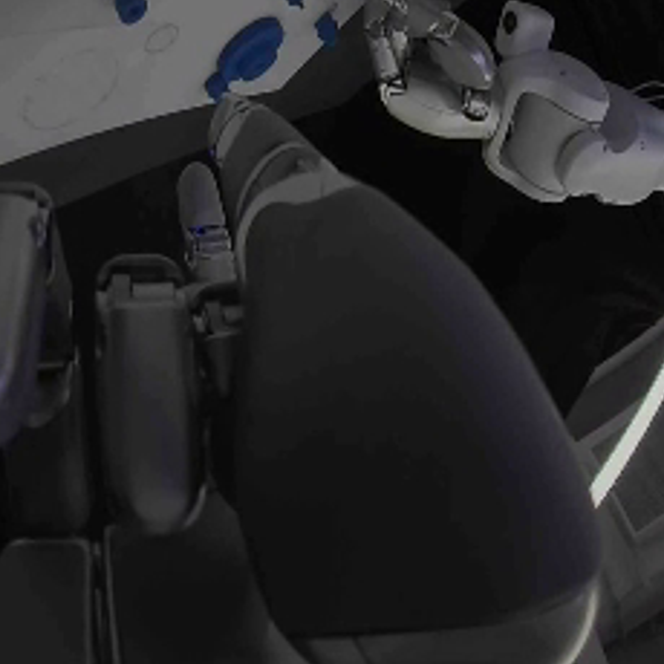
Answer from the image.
(1) How far from the camera would you say point <154, 96> is, in cm?
Solution: 25.5 cm.
(2) How far from the camera would you say point <330, 24> is, in cm?
Solution: 31.8 cm.
(3) How far from the camera would you say point <627, 434> is, in cm?
Solution: 136.8 cm.
